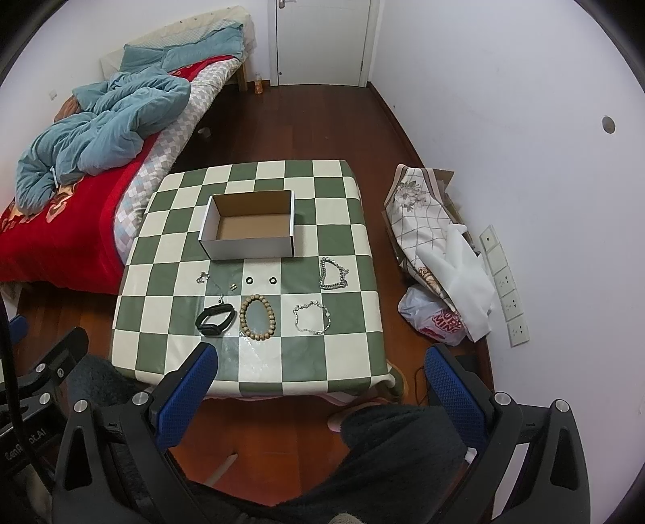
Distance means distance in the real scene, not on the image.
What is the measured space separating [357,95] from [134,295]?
2.373 metres

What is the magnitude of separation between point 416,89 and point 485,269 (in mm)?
1169

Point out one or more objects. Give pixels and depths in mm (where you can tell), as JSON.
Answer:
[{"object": "thick silver chain", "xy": [333, 274]}, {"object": "green-and-cream checkered table", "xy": [343, 363], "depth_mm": 416}, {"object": "empty white cardboard box", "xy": [250, 228], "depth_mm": 534}, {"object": "black wristband", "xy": [215, 317], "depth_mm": 439}, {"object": "wooden bead bracelet", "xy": [258, 319]}, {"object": "thin silver bracelet", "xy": [313, 319]}]

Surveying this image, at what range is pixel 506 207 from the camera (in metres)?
0.676

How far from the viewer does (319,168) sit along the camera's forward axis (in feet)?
2.104

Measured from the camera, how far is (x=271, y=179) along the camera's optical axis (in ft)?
2.011

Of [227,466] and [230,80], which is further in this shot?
[230,80]

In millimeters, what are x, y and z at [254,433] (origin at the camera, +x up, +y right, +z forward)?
(-544, -227, 698)

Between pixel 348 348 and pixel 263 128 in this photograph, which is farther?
pixel 263 128

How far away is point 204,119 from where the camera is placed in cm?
158.6

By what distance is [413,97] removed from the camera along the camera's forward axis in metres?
1.210

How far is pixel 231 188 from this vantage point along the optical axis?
59.4cm

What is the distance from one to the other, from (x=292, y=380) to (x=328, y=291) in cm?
18.0

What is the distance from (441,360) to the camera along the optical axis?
93 mm

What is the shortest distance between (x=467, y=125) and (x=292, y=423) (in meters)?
1.358

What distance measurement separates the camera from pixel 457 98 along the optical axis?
793mm

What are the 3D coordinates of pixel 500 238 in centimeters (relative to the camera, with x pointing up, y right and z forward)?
(13.1, 65.2, 72.5)

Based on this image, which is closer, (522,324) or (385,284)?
(522,324)
